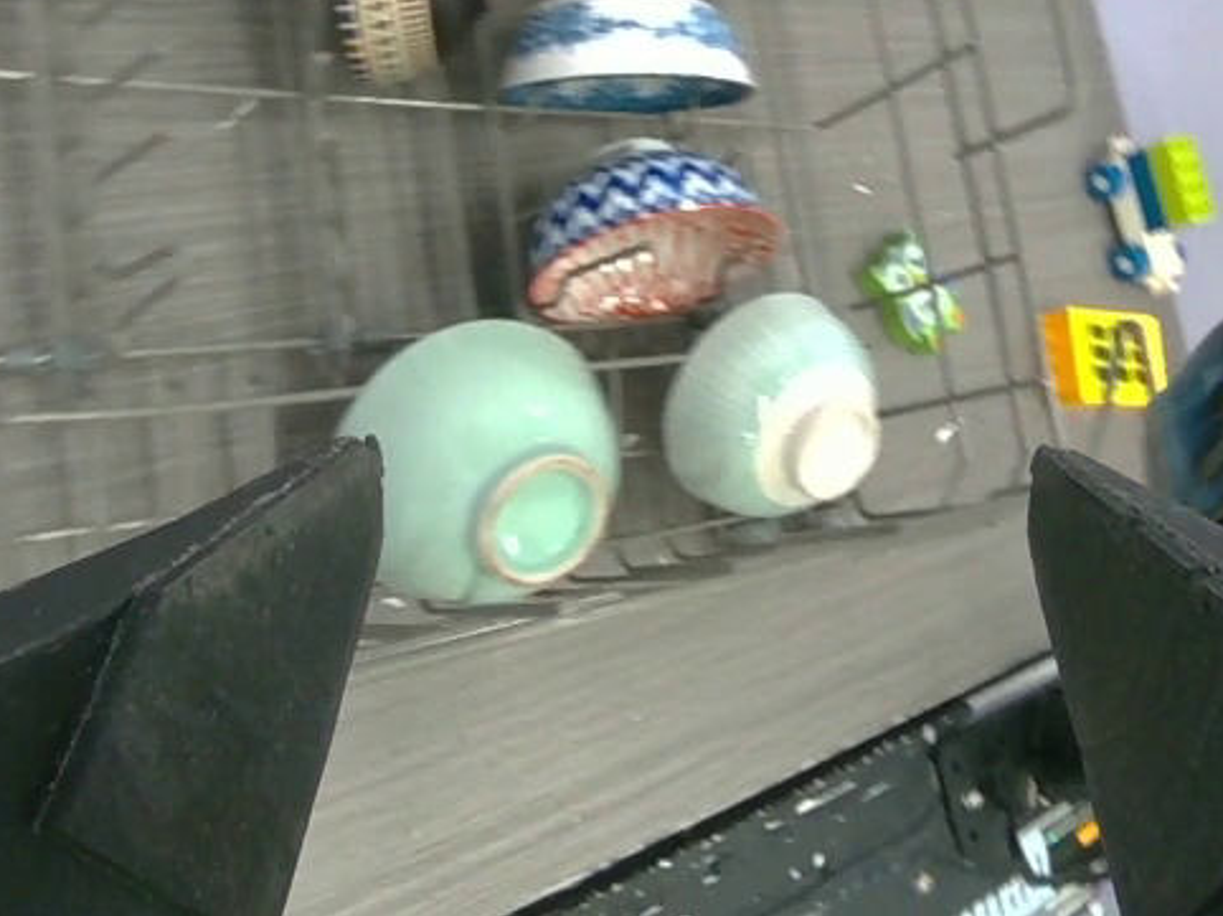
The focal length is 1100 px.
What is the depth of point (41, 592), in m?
0.09
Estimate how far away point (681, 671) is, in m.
0.56
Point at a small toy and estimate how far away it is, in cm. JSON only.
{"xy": [1150, 201], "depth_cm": 80.9}
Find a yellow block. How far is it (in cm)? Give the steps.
Position in the image: (1097, 353)
Edges: (1105, 308), (1105, 407)
Size in pixels = 407 - 308 = 99 px
Physical size ~ 6.9 cm
Distance = focal length * physical size / size in pixels = 1100 * 6.9 / 99 = 76.7 cm
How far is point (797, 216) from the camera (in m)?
0.66
